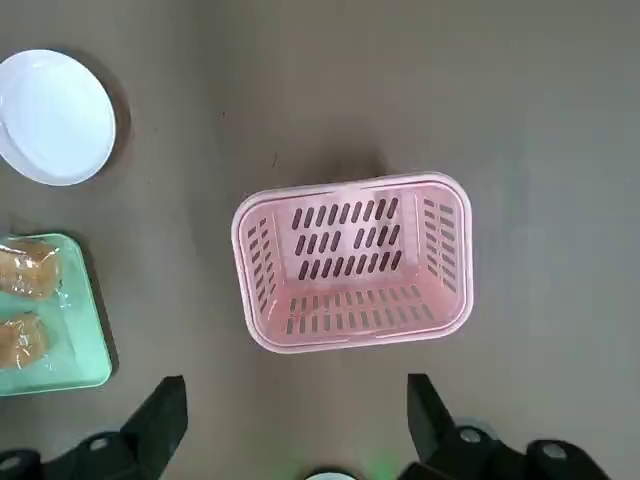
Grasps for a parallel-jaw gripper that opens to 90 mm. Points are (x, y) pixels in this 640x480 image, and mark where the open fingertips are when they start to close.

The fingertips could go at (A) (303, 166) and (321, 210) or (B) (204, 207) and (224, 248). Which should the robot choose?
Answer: A

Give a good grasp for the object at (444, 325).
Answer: [[329, 172], [334, 202]]

